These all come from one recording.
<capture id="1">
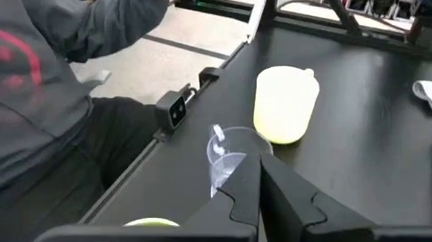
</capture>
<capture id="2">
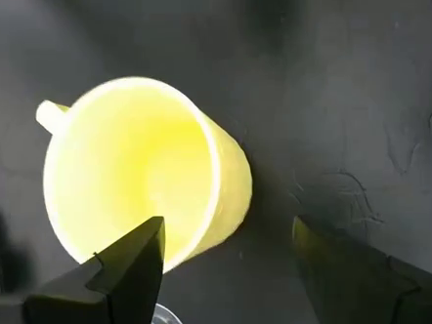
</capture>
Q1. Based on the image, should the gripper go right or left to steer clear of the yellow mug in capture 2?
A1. Right.

